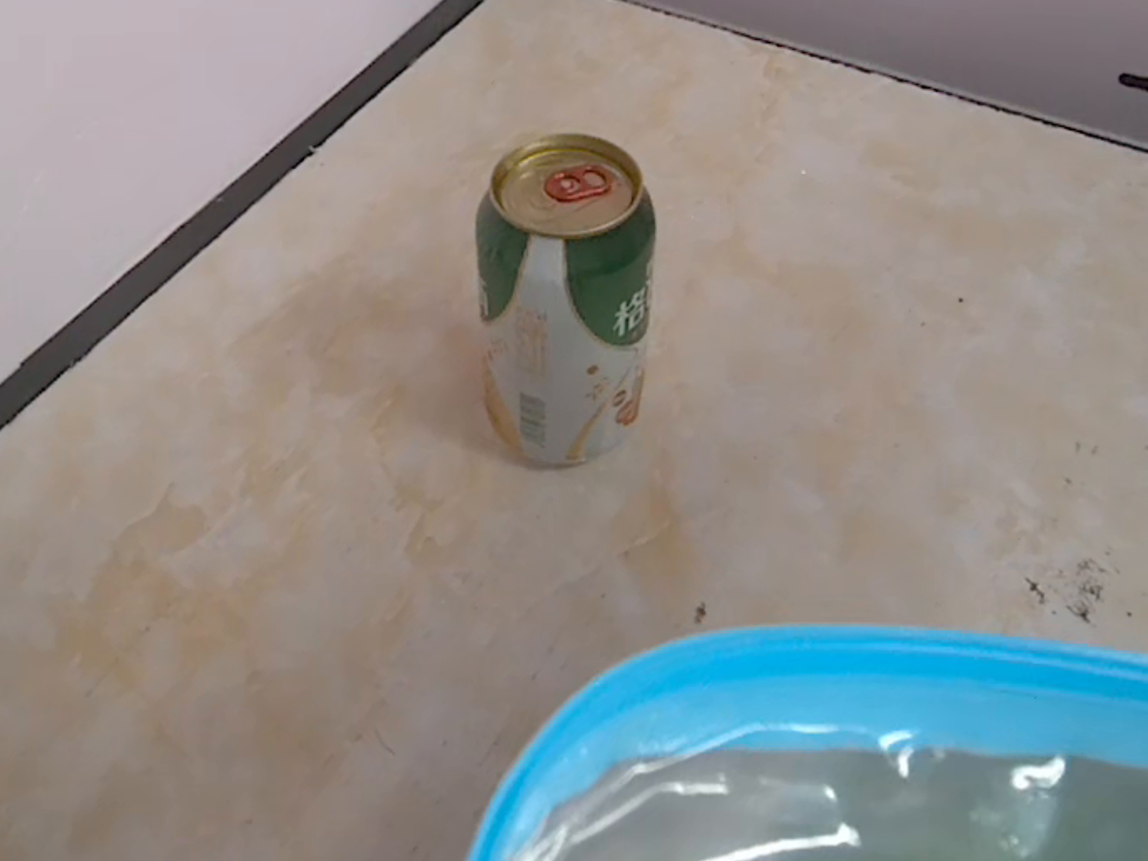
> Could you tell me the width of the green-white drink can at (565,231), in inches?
Probably around 2.4 in.
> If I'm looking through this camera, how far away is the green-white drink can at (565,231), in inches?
Depth: 15.1 in.
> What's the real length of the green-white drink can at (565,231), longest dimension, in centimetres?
I'd say 12.0 cm.
